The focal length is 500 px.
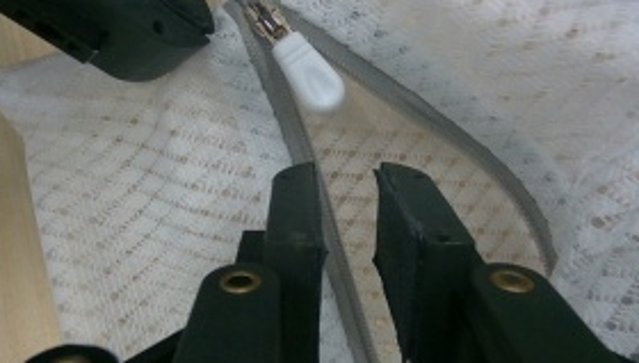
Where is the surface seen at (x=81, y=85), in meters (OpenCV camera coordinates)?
(-0.079, -0.032, 0.160)

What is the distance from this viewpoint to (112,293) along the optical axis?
13.5 centimetres

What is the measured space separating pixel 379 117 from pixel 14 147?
4.70 inches

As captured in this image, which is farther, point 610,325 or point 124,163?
point 124,163

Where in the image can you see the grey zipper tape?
(336, 265)

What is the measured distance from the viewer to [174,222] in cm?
14.2

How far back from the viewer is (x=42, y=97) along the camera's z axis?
0.524 feet

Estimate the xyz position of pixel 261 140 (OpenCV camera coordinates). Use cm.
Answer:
(-1.8, -1.2, 14.8)

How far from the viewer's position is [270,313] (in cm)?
6.2

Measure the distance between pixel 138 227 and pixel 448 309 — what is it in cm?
10.1

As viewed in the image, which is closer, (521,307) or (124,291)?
(521,307)

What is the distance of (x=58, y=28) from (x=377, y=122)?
0.299 ft

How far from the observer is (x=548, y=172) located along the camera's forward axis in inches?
5.54

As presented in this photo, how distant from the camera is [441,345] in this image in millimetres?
72

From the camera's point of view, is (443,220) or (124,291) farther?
(124,291)

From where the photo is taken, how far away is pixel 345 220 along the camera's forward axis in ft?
0.457

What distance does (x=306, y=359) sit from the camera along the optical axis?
0.072 metres
